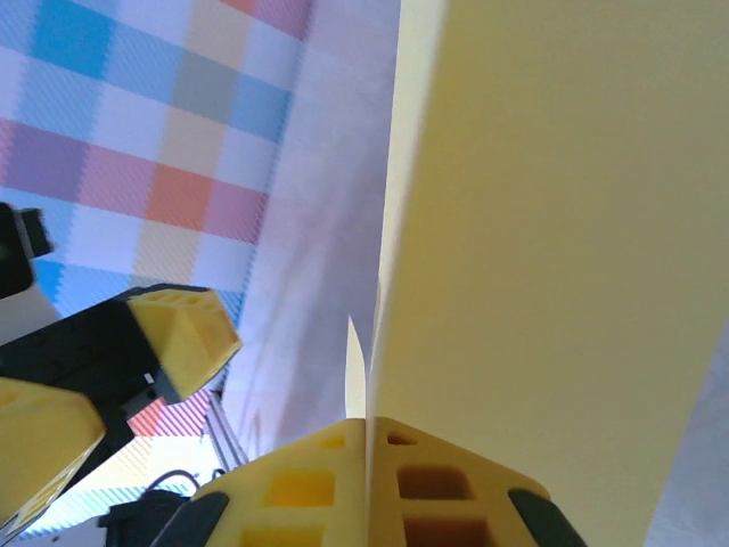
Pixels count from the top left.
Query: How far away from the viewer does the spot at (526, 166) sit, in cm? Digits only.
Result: 15.6
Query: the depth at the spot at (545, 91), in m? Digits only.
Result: 0.153
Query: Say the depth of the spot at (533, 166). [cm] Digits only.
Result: 15.6
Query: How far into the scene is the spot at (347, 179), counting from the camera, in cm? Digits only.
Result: 46.5
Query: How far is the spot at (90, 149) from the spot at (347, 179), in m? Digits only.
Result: 0.417
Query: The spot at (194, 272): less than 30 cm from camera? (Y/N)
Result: N
